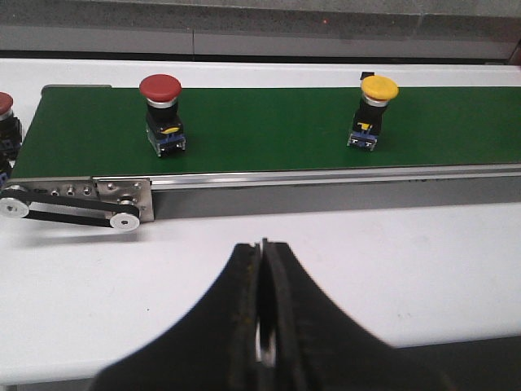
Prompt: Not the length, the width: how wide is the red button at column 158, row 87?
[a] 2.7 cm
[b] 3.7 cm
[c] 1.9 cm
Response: b

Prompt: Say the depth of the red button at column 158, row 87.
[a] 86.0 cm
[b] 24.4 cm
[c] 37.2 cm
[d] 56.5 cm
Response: c

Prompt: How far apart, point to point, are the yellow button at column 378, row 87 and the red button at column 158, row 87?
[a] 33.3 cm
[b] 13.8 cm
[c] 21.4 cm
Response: c

